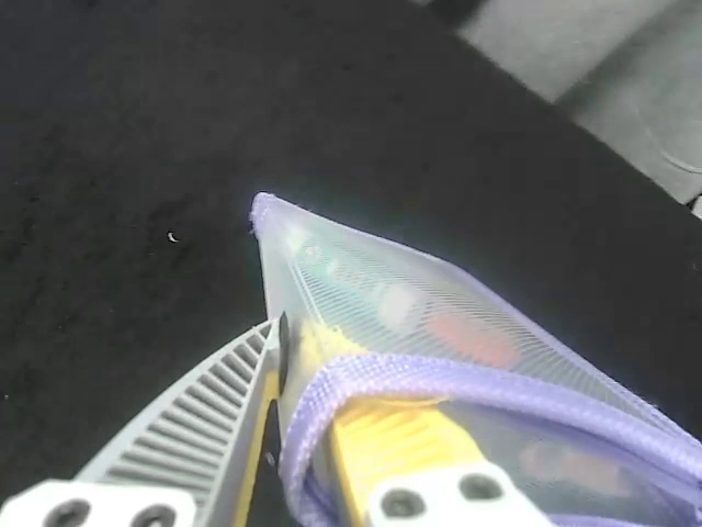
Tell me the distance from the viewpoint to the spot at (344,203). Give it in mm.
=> 304 millimeters.
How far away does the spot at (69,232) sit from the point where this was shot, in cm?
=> 26.4 centimeters.
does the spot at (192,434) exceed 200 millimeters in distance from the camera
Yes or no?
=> No.
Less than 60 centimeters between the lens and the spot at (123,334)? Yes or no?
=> Yes.
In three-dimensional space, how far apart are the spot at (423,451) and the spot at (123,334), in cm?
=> 21.0 centimeters.
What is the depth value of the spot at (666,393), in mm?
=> 317 millimeters.
